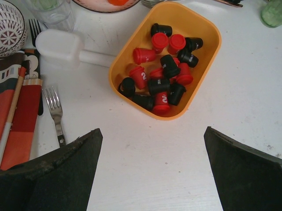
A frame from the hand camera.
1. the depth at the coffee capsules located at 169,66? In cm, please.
33.9
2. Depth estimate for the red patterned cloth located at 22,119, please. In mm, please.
321
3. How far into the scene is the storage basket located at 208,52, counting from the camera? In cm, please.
38.4
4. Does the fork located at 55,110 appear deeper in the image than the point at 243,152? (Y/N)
Y
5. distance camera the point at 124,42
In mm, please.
405
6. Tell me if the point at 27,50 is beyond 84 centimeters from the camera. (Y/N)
N
